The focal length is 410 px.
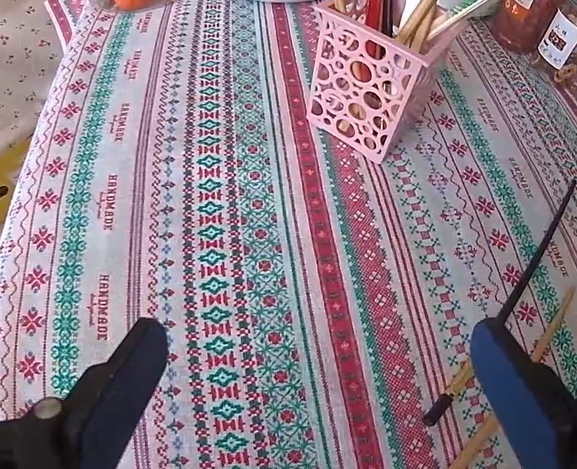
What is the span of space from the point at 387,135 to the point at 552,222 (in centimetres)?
14.8

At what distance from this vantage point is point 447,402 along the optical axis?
194 millimetres

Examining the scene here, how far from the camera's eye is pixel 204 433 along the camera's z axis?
18.6 centimetres

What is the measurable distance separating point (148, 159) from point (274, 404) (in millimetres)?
177

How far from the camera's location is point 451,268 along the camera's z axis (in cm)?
24.1

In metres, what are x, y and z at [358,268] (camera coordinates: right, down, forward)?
(0.042, 0.020, 0.238)

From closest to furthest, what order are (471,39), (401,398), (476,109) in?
(401,398) < (476,109) < (471,39)

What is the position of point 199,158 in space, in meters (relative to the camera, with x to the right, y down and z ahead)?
(-0.061, -0.051, 0.267)

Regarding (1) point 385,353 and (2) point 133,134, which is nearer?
(1) point 385,353

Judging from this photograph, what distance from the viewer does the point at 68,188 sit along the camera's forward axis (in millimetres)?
246

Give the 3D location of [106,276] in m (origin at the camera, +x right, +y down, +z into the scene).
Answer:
(-0.108, 0.026, 0.223)

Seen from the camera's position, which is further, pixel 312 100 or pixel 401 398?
pixel 312 100

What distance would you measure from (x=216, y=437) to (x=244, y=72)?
0.268m

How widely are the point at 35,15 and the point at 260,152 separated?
0.430 m

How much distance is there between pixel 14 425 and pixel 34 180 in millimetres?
232

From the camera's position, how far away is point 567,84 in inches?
13.95

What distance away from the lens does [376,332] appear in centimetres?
21.9

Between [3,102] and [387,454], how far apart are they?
63.5cm

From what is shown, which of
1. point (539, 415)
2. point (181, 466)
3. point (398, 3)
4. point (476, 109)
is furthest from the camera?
point (476, 109)

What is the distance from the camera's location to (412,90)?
0.216 meters

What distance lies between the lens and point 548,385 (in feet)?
0.239

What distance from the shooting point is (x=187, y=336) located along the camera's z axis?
0.694ft

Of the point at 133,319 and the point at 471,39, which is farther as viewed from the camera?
the point at 471,39
